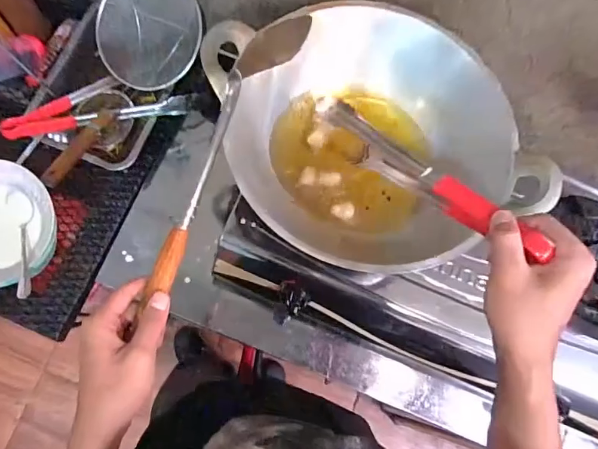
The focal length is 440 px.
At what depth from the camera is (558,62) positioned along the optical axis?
2.136 ft

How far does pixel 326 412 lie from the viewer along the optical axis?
0.662 m

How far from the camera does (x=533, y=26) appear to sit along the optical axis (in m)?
0.609

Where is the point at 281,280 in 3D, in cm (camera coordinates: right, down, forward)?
(-3.1, 9.1, 69.1)

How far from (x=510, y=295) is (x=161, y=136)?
63.9 centimetres

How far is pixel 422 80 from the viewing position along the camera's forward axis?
0.627 meters

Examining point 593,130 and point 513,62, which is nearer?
point 513,62

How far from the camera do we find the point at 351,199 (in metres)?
0.666

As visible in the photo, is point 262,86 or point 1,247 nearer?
point 262,86

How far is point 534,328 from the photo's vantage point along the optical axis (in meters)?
0.369

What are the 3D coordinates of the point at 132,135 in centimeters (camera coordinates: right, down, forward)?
(-31.7, -16.5, 81.2)

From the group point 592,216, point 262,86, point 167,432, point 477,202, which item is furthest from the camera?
point 592,216

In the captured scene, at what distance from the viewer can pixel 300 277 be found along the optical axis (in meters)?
0.687

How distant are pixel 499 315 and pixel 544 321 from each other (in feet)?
0.102

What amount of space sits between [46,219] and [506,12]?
0.705 metres

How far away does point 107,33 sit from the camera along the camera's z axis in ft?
2.602

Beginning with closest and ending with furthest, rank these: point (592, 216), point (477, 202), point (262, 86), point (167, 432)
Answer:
point (477, 202)
point (262, 86)
point (167, 432)
point (592, 216)

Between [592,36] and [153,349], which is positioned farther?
[592,36]

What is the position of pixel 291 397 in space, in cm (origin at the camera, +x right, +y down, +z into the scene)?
(-1.5, 26.8, 66.2)

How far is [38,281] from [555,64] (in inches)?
33.27

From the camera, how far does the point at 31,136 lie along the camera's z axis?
0.726m

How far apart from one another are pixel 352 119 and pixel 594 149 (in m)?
0.456

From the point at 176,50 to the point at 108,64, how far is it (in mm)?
127
